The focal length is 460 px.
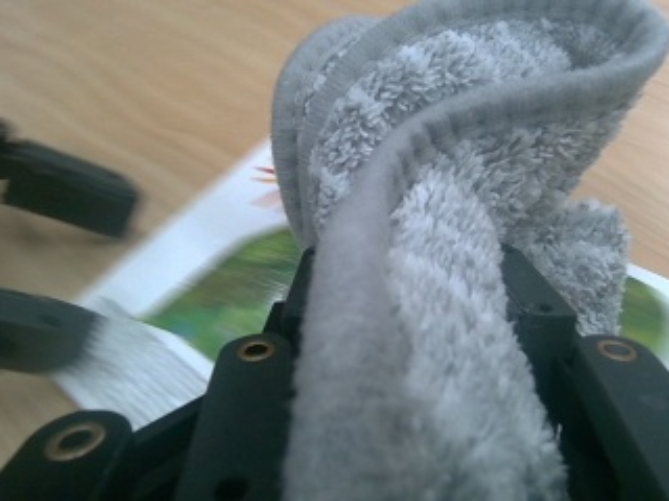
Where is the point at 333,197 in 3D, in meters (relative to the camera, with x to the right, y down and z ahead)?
(0.000, -0.011, 0.094)

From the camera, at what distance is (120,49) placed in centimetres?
26.5

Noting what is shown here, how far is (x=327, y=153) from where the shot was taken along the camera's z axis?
0.315ft

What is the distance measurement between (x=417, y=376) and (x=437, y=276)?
0.061 feet

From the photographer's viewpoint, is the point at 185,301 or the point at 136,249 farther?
the point at 136,249

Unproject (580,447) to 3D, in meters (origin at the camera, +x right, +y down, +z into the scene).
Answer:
(0.036, 0.029, 0.064)

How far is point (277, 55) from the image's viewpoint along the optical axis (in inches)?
9.74

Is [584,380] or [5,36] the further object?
[5,36]

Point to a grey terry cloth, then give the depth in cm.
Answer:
[450,197], 8.6 cm

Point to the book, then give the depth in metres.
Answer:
(199,282), 0.150 metres

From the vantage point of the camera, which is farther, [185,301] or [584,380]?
[185,301]

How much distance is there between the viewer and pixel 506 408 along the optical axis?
2.53 inches

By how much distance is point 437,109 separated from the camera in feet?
0.292

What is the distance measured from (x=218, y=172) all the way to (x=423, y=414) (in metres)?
0.160

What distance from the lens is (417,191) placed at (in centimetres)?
8.6

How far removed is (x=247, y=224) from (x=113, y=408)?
0.070 m

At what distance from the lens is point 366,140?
0.305ft

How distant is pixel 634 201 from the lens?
0.548ft

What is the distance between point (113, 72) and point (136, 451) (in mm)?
242
